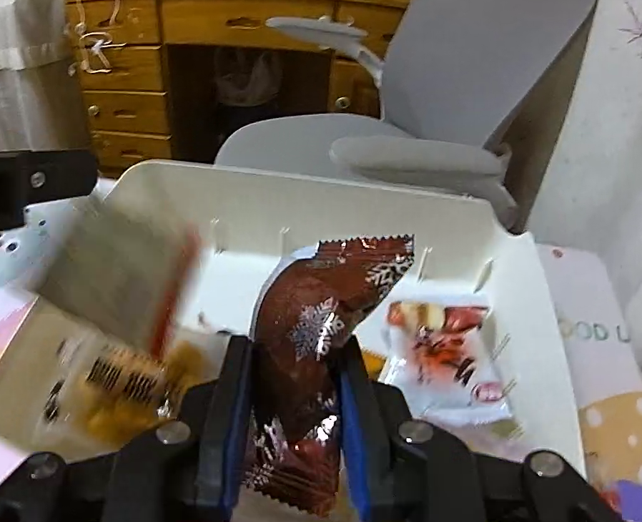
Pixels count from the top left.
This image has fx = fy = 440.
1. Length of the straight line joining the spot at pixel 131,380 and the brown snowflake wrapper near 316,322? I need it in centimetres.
~15.3cm
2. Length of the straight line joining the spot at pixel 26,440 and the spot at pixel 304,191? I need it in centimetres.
~26.1cm
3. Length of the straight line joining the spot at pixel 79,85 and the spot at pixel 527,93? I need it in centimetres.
~142.4cm
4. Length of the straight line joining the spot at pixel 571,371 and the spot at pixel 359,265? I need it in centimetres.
~30.5cm
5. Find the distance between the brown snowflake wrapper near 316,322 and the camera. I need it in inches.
About 4.2in.
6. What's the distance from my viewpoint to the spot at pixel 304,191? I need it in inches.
Around 13.2in.
